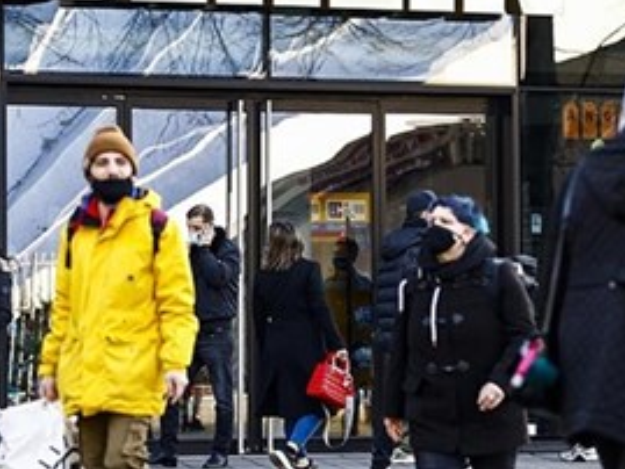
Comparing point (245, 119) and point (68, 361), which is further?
point (245, 119)

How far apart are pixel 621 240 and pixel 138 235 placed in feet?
9.70

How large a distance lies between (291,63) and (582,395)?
1248 centimetres

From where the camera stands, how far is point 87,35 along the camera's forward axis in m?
19.9

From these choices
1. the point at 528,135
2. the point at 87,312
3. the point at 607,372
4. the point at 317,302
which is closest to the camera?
the point at 607,372

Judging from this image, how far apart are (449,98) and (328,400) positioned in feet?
13.9

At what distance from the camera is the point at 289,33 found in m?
20.5

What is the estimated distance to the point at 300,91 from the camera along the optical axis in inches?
806

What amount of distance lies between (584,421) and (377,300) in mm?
9321

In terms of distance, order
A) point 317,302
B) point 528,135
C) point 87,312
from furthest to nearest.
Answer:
point 528,135 → point 317,302 → point 87,312

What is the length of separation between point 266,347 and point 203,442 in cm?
240

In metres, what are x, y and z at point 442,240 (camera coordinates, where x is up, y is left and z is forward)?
(-0.02, -0.54, 11.45)

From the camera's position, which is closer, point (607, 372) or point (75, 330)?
point (607, 372)

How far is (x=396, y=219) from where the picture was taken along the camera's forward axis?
2067 cm

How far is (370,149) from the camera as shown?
2076 centimetres

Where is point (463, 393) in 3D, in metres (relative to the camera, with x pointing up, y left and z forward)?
(-0.65, -0.62, 11.22)

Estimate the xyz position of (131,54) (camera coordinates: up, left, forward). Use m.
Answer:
(1.32, 1.33, 20.02)

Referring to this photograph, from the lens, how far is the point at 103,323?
10597mm

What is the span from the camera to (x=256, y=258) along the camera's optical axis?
20342mm

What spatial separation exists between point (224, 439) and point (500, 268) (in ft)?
25.4

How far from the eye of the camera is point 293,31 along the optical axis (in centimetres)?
2047

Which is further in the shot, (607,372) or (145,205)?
(145,205)

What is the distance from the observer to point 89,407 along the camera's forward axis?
10.6 m
